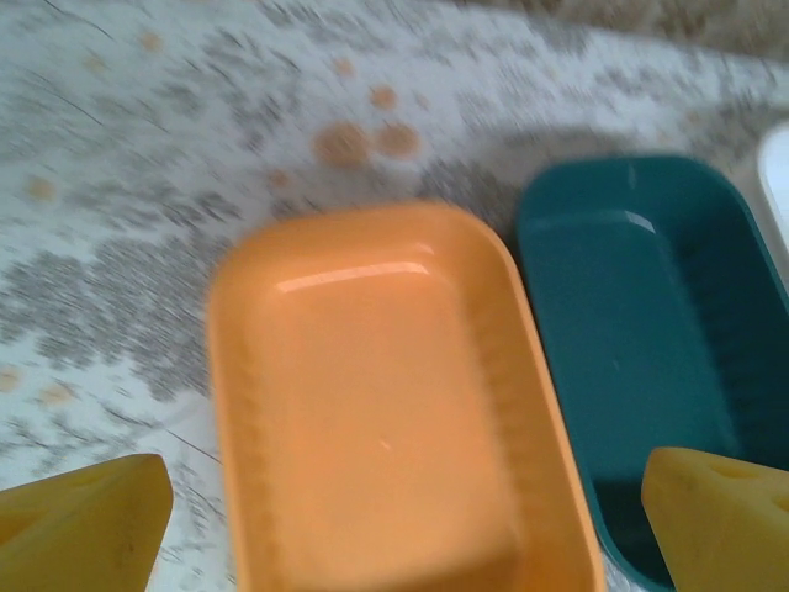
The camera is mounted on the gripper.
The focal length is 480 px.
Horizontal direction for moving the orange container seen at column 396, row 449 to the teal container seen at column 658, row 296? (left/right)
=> right
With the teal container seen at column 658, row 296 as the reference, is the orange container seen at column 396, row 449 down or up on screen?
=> down
